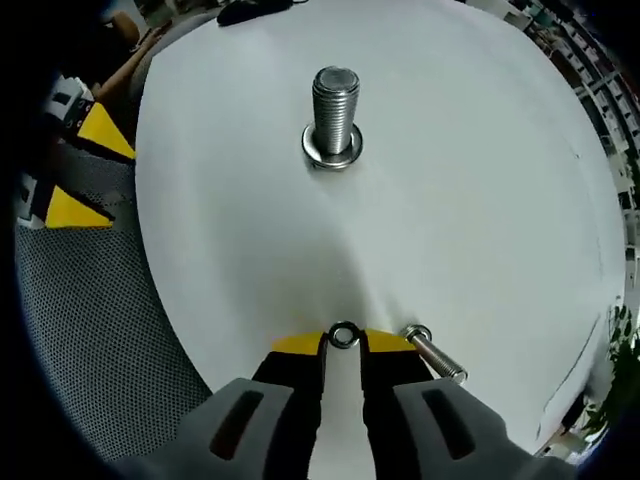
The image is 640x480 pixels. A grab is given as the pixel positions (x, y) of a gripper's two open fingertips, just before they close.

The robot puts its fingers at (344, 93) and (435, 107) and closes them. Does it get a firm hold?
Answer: No

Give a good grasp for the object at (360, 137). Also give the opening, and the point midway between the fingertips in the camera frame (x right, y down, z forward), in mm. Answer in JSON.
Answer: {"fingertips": [[280, 119], [388, 132]], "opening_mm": 57, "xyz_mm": [1, -59, 96]}

